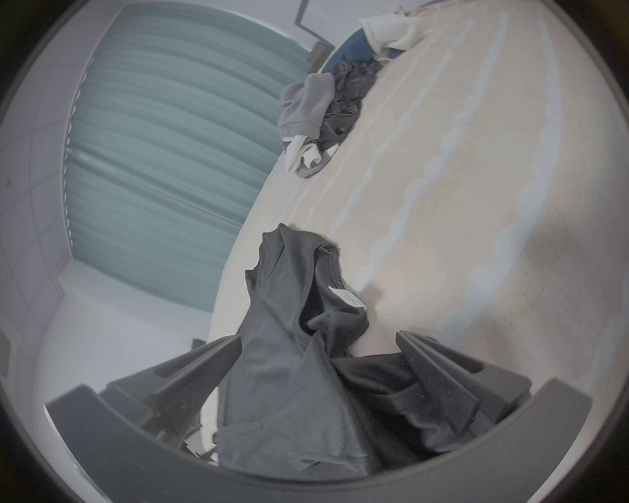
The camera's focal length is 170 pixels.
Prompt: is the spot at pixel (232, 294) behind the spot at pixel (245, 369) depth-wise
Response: yes

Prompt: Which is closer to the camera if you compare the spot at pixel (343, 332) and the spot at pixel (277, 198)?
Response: the spot at pixel (343, 332)

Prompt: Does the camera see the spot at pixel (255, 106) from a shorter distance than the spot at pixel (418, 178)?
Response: no

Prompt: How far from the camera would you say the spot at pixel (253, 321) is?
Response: 30.1cm

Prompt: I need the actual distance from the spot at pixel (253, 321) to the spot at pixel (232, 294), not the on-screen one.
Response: 40.6cm

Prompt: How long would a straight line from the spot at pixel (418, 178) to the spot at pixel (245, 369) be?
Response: 37.8cm

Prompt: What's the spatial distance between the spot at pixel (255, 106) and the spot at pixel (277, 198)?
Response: 127.0cm

